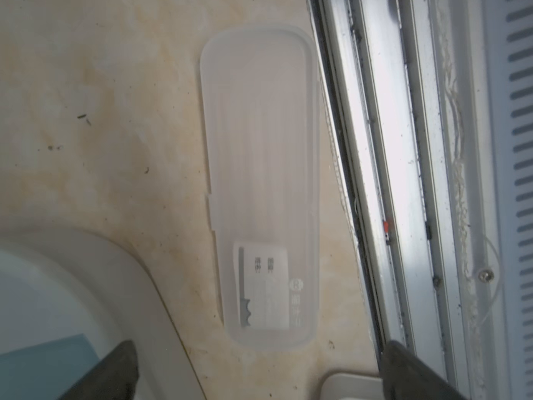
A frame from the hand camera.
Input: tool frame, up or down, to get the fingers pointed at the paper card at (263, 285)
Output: down
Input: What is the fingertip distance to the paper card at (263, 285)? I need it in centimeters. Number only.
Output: 9.9
